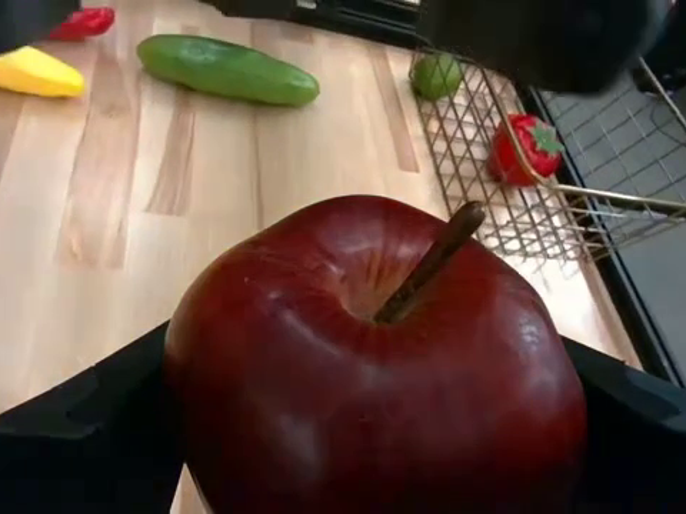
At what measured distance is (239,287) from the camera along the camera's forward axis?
0.07 m

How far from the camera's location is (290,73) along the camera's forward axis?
425mm

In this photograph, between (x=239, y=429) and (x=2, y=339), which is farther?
(x=2, y=339)

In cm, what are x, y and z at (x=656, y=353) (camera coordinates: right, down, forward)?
(28.0, 8.6, 43.4)

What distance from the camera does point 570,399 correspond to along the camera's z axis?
65 mm

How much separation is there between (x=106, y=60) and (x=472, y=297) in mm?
439

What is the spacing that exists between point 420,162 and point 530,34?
419 mm

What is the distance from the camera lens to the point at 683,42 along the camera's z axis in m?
2.70

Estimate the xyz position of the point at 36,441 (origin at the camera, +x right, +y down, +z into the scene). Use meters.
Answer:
(-0.032, 0.019, 0.046)

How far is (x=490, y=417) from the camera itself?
57mm

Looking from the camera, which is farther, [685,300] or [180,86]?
[685,300]

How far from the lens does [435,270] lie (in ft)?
0.25

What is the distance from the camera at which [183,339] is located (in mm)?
69

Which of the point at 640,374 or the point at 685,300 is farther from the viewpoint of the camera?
the point at 685,300

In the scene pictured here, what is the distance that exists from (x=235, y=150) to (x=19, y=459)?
37.6cm

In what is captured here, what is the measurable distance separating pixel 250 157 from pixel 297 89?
0.278 ft

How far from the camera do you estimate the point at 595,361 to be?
80mm

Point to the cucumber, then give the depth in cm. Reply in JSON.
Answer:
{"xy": [226, 70], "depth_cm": 39.8}

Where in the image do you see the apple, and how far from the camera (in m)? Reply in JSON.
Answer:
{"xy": [378, 373], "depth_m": 0.057}
